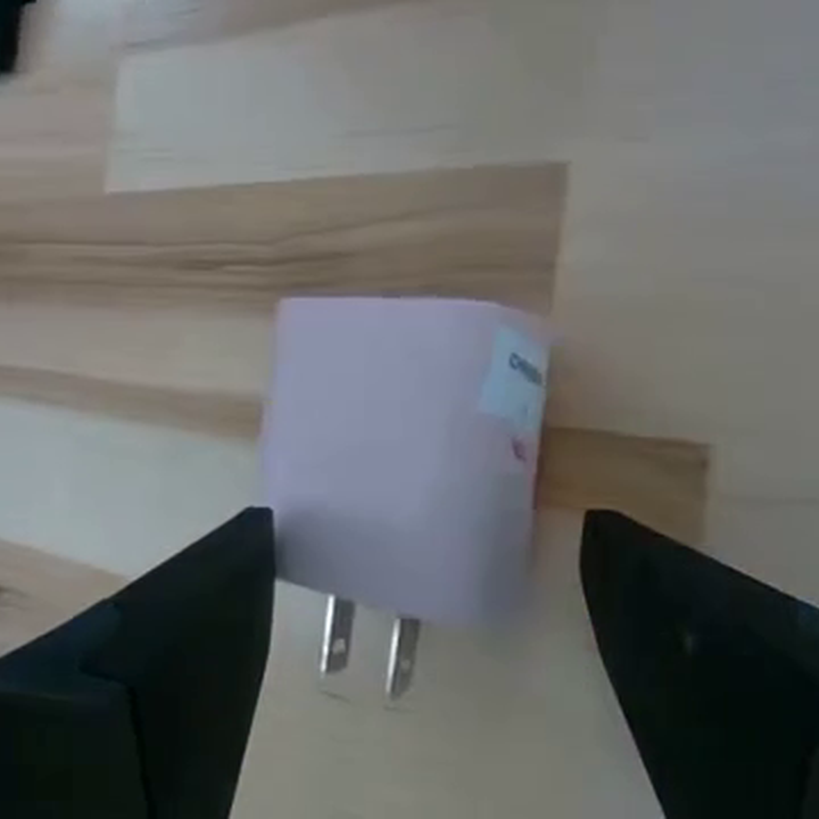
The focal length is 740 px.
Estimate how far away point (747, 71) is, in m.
0.106
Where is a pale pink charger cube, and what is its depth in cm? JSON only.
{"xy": [399, 476], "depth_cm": 10.0}
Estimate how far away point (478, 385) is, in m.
0.097
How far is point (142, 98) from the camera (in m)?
0.170
